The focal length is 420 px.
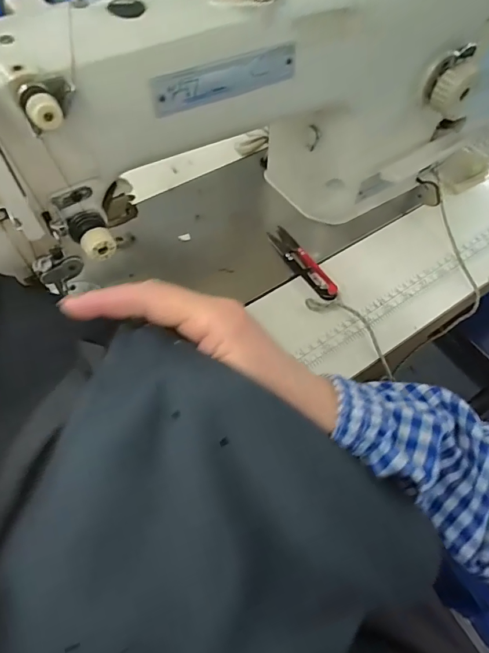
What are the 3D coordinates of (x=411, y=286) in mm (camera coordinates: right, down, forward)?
(167, -40, 423)

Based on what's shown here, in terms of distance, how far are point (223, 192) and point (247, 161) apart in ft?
0.194

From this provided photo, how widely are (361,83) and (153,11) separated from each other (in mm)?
180

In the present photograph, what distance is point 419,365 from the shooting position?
1.214 meters

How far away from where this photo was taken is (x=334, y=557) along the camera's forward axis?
23.8 cm

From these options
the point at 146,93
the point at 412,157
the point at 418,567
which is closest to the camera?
the point at 418,567

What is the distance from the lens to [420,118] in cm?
42.2

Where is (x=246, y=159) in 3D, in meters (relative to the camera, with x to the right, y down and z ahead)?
(0.002, -0.204, 0.517)

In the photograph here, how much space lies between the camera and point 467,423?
0.252 metres

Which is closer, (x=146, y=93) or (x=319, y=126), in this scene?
(x=146, y=93)

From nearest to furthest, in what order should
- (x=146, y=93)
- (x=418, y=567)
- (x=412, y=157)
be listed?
(x=418, y=567), (x=146, y=93), (x=412, y=157)

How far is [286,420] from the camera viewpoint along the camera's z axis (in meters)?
0.225

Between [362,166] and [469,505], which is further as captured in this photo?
[362,166]

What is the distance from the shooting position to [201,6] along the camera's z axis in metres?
0.250

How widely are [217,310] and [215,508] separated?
0.117m

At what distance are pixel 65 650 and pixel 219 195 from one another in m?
0.426

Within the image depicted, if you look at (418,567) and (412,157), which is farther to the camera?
(412,157)

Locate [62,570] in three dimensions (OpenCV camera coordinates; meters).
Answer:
(-0.103, 0.139, 0.240)

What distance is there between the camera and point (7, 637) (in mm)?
234

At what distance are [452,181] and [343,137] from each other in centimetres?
19.7

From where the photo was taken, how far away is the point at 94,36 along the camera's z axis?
0.231 metres

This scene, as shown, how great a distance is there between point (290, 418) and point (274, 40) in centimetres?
23.8

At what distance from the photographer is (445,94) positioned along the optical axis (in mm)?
368
